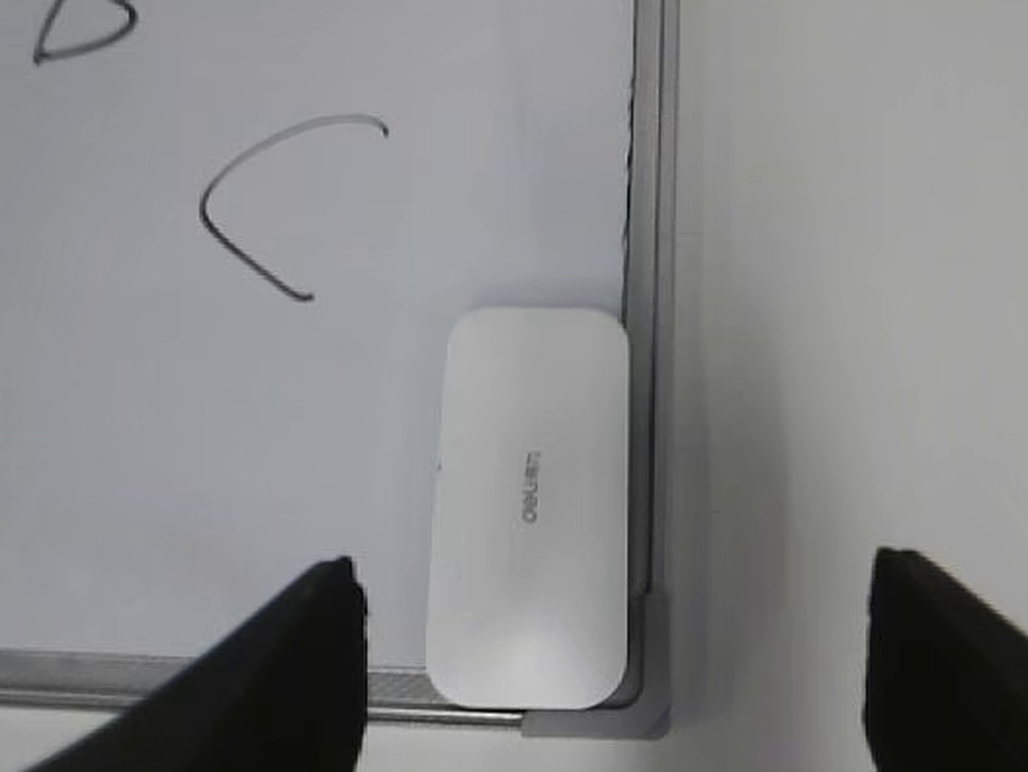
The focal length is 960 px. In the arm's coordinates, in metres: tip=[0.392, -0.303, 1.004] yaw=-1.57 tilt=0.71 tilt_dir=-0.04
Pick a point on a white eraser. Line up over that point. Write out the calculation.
White eraser: pixel (528, 536)
Spot straight below the gripper: (583, 667)
Gap right in the picture: about -0.018 m
Gap up in the picture: about 0.040 m
Picture right, in the arm's axes = (cos(yaw), sin(yaw)) = (cos(-1.57), sin(-1.57)) = (0.001, -1.000)
Picture up, in the arm's axes = (-sin(yaw), cos(yaw)) = (1.000, 0.001)
Move = gap right * picture right + gap up * picture up = -0.018 * (0.001, -1.000) + 0.040 * (1.000, 0.001) = (0.040, 0.018) m
Target = tip + move = (0.392, -0.303) + (0.040, 0.018) = (0.432, -0.285) m
Distance to move = sqrt(0.040^2 + 0.018^2) = 0.044 m
Lined up before the move (within 0.02 m)? 0.044 >= 0.02, so no
